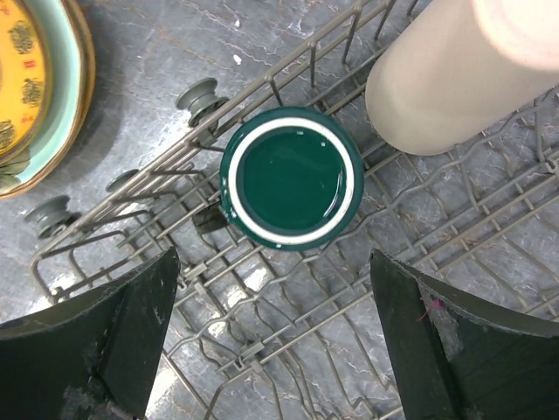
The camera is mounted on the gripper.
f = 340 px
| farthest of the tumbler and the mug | The mug. |
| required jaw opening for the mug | 0.079 m. |
